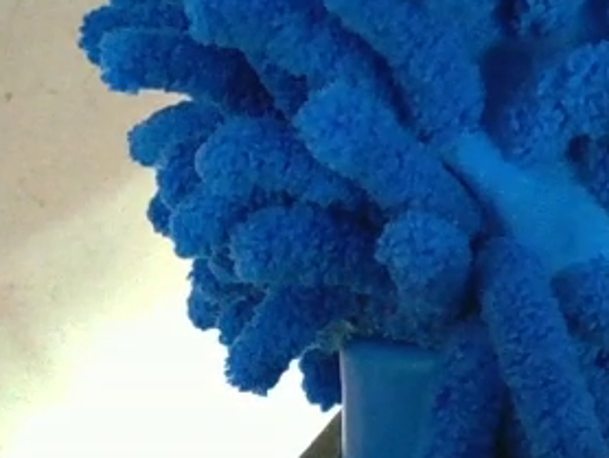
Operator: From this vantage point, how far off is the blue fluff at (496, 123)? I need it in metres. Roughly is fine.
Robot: 0.09 metres.
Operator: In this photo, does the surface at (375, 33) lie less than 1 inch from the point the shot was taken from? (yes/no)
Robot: No.
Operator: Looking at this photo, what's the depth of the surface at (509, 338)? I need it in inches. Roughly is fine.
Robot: 3 inches.
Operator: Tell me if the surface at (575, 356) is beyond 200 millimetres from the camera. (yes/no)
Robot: No.
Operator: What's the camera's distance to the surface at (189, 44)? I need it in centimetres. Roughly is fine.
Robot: 10 centimetres.
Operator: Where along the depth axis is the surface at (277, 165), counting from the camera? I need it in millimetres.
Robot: 93 millimetres.
